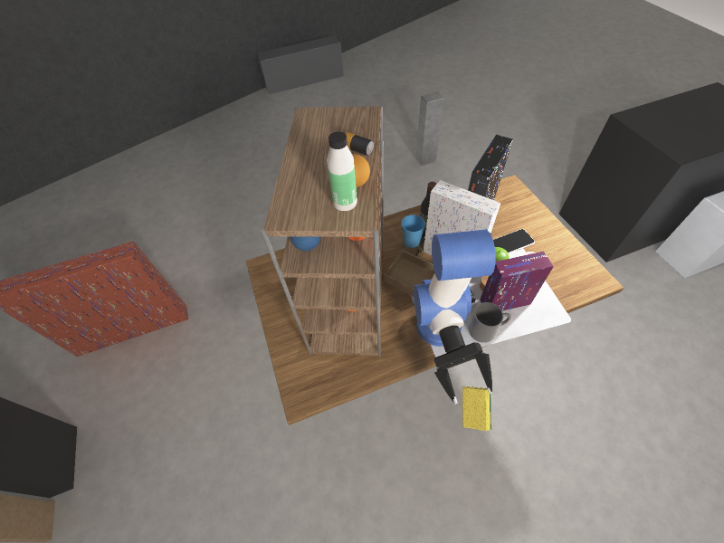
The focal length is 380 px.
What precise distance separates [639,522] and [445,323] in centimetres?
155.2

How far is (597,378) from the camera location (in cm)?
201.1

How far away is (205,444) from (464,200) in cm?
172.2

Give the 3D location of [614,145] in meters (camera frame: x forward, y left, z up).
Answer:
(2.111, -1.396, 0.697)

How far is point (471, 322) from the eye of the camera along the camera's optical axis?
45.12 inches

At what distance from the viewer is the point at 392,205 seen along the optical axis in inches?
111.39

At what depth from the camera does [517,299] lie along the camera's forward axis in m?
1.181

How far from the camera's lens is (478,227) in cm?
114.1

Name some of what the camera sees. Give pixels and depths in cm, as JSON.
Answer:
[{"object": "cup", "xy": [413, 225], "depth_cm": 139.0}, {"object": "battery", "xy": [359, 144], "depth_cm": 81.1}, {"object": "box", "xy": [517, 281], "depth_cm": 108.8}, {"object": "tray", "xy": [408, 272], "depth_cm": 132.9}]

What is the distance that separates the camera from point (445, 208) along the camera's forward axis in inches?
45.81

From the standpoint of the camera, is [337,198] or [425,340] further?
[425,340]

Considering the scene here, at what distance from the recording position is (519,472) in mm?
1776

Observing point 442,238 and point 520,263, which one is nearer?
point 442,238

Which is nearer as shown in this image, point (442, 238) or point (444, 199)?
point (442, 238)

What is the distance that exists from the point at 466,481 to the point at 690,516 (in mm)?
942

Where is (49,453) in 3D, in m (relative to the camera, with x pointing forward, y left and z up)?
(1.752, 1.432, -0.835)

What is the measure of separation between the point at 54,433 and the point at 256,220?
1.663 metres

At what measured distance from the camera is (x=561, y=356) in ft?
6.867
